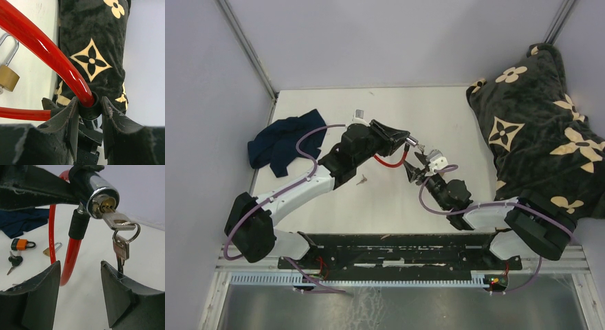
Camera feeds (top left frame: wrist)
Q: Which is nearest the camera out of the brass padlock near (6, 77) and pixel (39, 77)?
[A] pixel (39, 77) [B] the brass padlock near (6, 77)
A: [B]
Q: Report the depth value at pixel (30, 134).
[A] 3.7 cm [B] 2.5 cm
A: [A]
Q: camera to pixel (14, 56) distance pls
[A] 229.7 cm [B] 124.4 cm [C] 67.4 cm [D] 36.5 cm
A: [D]
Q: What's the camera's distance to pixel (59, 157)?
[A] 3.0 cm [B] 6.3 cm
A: [B]
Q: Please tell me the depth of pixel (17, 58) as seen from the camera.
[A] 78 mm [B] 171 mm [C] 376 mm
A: [C]
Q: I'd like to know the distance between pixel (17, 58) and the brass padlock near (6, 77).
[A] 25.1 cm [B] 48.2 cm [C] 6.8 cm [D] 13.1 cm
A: [C]
